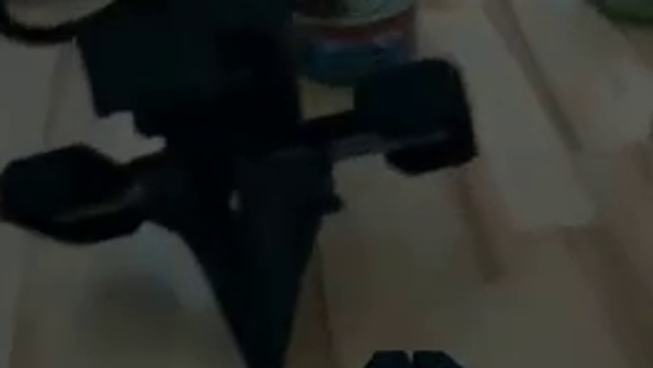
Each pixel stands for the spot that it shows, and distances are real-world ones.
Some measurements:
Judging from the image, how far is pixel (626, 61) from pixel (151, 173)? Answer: Approximately 11.6 inches
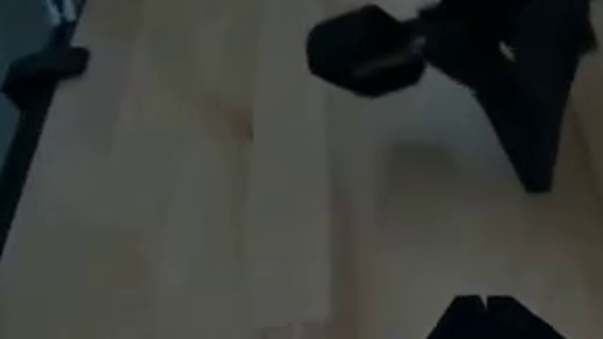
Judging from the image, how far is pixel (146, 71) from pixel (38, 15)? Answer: Approximately 5.7 inches
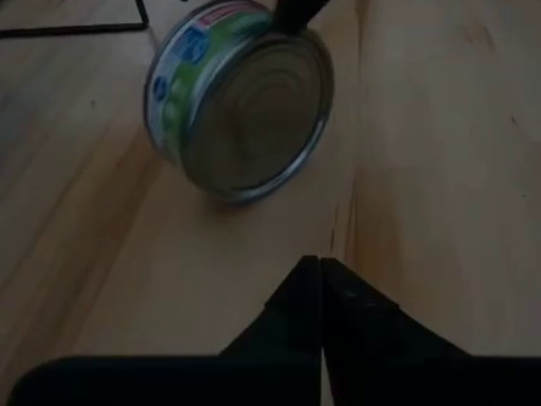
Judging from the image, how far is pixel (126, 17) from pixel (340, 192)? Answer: Approximately 11.5 inches
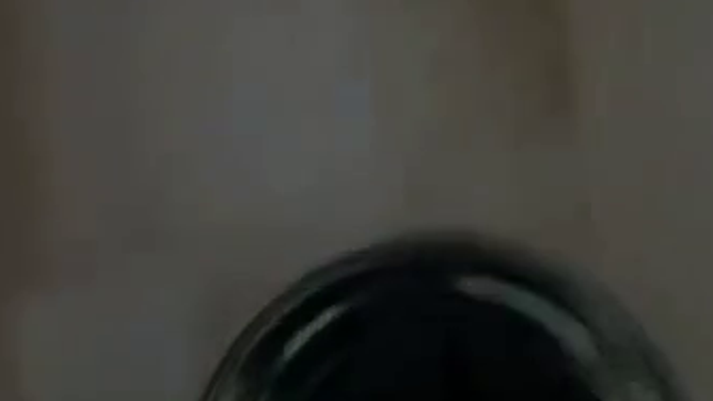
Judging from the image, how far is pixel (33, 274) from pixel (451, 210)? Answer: Approximately 3.7 inches
